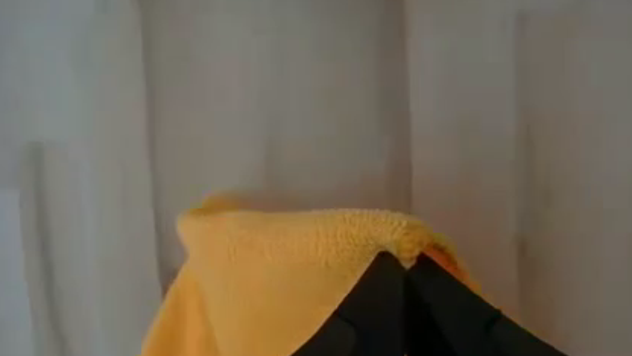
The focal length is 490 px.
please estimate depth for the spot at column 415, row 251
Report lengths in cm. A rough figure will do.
10 centimeters
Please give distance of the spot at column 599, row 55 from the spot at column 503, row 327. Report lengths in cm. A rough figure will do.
18 centimeters
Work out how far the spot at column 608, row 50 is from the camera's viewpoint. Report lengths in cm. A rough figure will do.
20 centimeters
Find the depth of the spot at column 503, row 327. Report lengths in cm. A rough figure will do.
7 centimeters
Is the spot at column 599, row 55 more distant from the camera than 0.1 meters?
yes
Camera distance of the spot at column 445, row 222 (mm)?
223 millimeters
